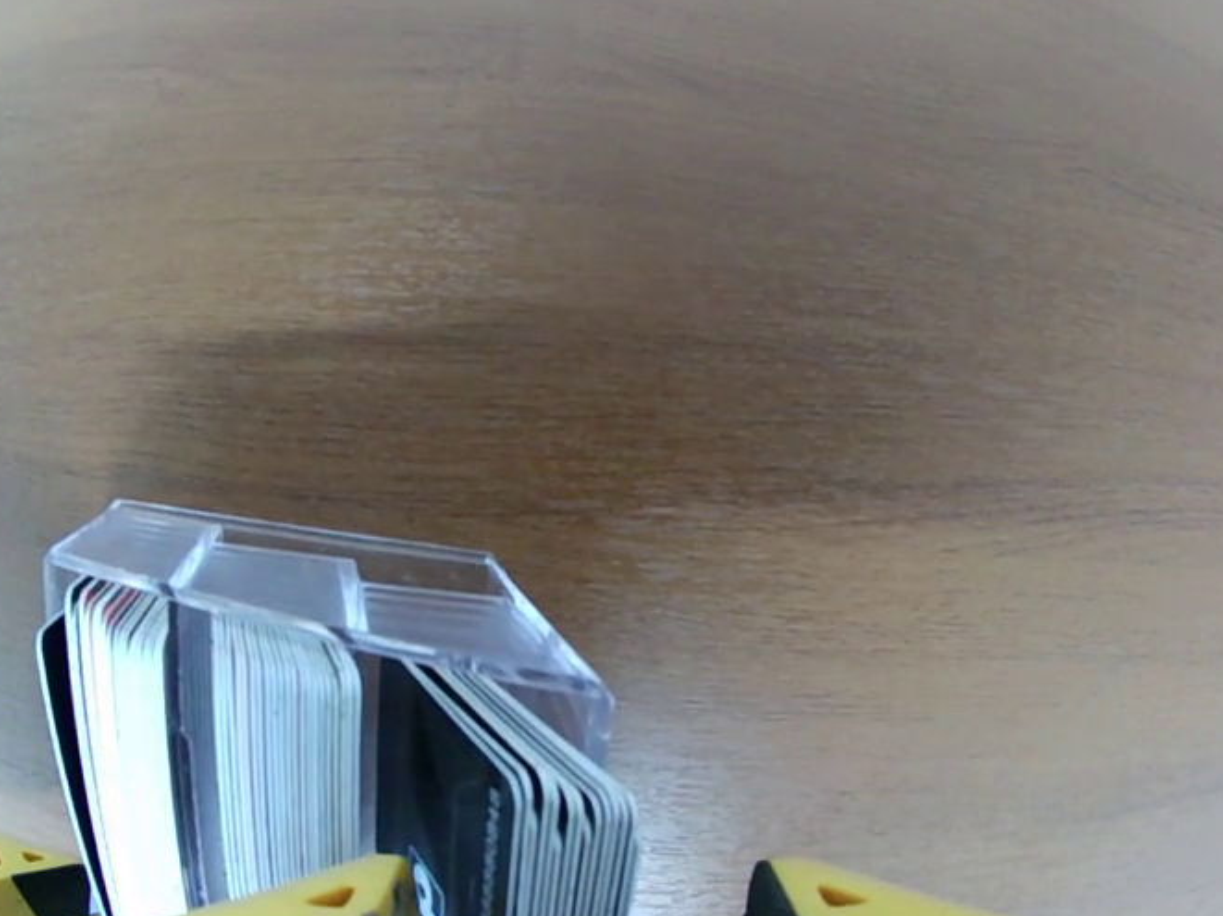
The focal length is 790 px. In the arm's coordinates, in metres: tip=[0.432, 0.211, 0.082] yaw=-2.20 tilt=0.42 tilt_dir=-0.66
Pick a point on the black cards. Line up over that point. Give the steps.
Black cards: at (494, 824)
Where the gripper would land: (631, 868)
Error right in the image ≈ -0.015 m
Error up in the image ≈ 0.012 m
Image right, in the arm's axes = (cos(yaw), sin(yaw)) = (cos(-2.20), sin(-2.20)) = (-0.589, -0.808)
Image up, in the arm's axes = (-sin(yaw), cos(yaw)) = (0.808, -0.589)
Move = error right × image right + error up × image up = -0.015 × (-0.589, -0.808) + 0.012 × (0.808, -0.589) = (0.019, 0.005) m
New position = tip + move = (0.432, 0.211) + (0.019, 0.005) = (0.451, 0.216) m
Length of the move = √(0.019² + 0.005²) = 0.01965 m
Lined up before moving (within 0.02 m)? 0.01965 < 0.02, so yes
